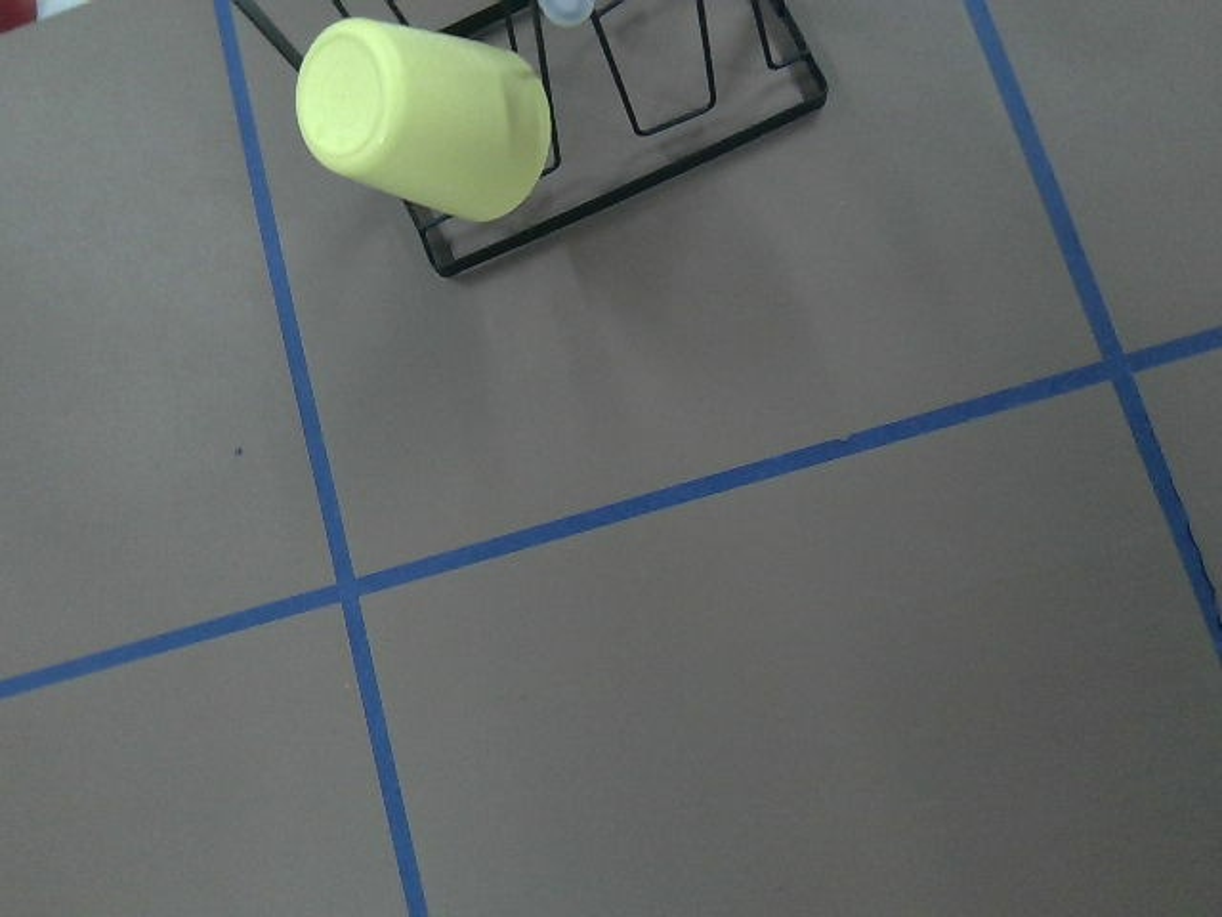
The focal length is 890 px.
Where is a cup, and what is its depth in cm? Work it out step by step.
Pixel: (434, 119)
Edge pixels: (297, 78), (546, 152)
Span in pixels = sqrt((546 - 297)**2 + (152 - 78)**2) = 260 px
True span ~ 10.2 cm
Distance = focal length * true span / span in pixels = 890 * 10.2 / 260 = 34.9 cm
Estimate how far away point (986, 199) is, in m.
0.447
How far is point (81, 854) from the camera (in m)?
0.476
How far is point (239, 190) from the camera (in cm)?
51.1
